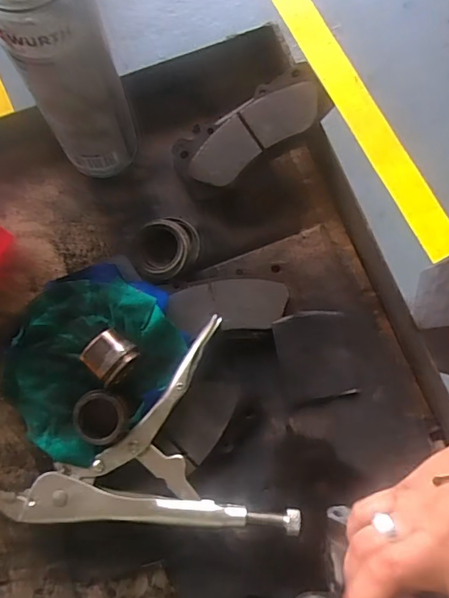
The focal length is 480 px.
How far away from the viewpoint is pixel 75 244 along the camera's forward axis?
421mm

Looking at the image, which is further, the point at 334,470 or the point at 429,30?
the point at 429,30

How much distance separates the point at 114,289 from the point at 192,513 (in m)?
0.187

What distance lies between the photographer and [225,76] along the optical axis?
0.436 metres

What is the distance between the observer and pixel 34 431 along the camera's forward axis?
0.376 meters

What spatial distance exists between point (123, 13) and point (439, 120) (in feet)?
3.187

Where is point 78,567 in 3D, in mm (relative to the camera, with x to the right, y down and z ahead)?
(-116, 212, 382)

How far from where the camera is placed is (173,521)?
1.198 ft

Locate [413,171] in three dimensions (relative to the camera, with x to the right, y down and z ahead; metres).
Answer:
(0.531, -0.360, 1.352)

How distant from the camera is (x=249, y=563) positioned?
0.388 m

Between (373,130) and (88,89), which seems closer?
(88,89)

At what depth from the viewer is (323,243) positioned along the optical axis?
0.432 m

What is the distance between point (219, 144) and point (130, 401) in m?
0.233

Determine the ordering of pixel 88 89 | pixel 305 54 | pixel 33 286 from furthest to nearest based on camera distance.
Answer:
pixel 305 54
pixel 33 286
pixel 88 89

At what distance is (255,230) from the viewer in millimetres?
432

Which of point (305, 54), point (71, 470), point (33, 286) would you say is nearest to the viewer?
point (71, 470)

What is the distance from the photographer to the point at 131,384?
0.394 metres

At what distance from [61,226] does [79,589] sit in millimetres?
298

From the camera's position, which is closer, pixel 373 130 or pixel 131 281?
pixel 131 281

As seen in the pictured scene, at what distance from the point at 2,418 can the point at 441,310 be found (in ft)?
1.472

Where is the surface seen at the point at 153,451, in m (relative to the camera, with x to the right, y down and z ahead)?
(-0.056, 0.120, 0.378)

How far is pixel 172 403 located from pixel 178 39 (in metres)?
1.325

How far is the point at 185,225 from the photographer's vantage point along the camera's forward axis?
0.423 m
